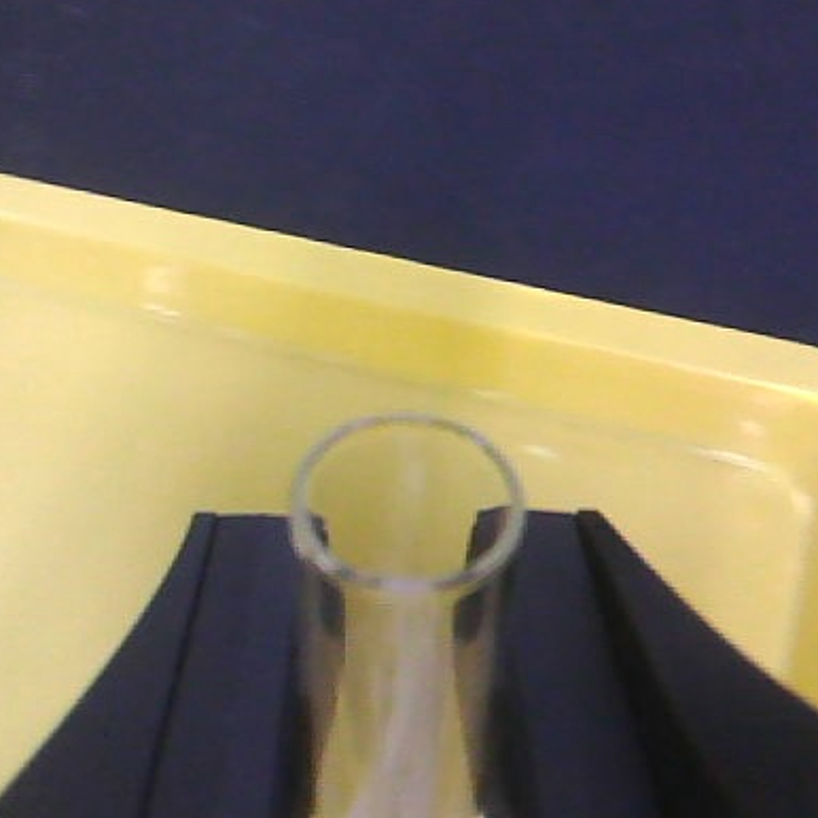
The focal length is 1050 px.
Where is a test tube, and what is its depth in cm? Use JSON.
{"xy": [399, 666], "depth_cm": 10.2}
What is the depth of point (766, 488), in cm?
27.1
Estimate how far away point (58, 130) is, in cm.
35.9
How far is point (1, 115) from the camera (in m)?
0.36
